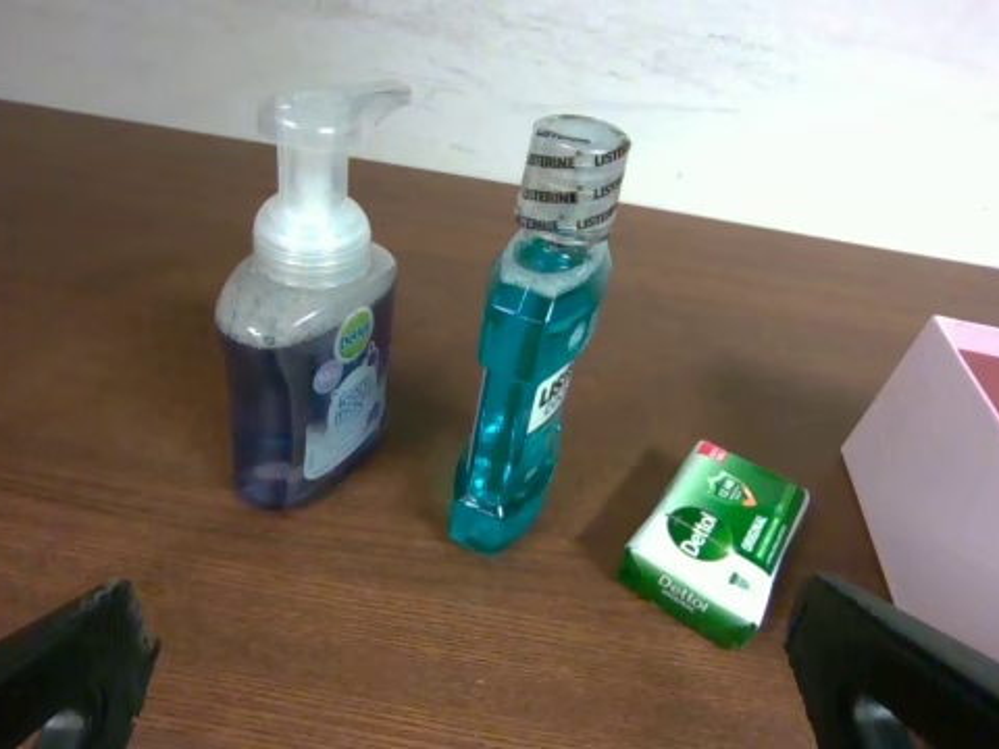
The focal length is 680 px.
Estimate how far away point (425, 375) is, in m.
0.381
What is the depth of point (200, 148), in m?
0.577
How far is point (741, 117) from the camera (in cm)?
55.8
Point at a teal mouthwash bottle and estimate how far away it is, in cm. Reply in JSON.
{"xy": [529, 331], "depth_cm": 21.6}
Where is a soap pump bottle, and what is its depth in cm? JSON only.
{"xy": [309, 313], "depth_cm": 23.7}
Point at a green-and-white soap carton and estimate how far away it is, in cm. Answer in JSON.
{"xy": [716, 544], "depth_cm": 27.8}
